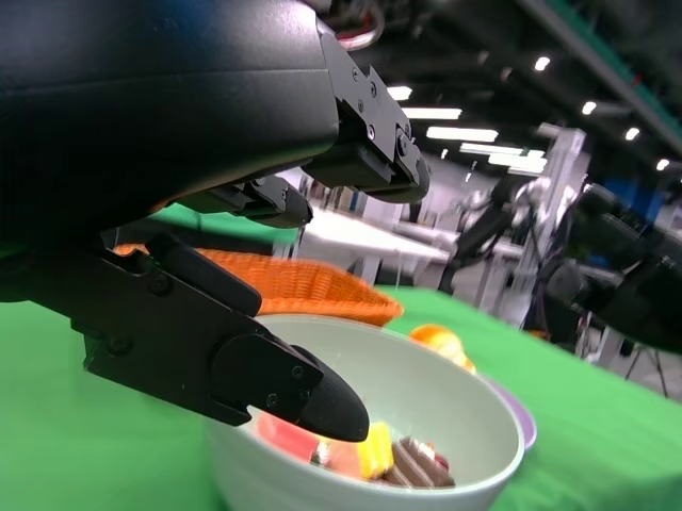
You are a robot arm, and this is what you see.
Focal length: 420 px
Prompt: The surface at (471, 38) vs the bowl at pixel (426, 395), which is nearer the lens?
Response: the bowl at pixel (426, 395)

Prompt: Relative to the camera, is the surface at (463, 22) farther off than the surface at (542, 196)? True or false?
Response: true

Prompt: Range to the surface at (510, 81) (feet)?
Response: about 17.9 feet

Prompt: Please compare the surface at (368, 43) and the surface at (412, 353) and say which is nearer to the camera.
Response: the surface at (412, 353)

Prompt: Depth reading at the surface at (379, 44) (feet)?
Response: about 18.0 feet

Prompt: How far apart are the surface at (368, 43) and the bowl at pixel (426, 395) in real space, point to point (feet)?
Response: about 18.8 feet

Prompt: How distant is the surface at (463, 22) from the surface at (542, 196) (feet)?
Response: about 9.3 feet

